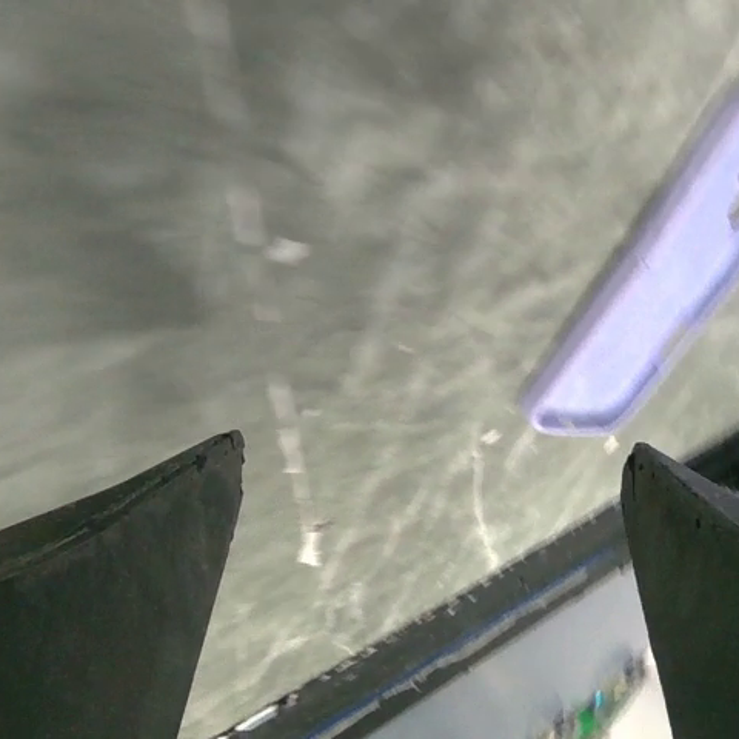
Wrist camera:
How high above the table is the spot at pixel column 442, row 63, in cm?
0.0 centimetres

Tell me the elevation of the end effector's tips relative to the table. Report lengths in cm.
5.9 centimetres

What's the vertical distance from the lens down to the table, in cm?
13.7 centimetres

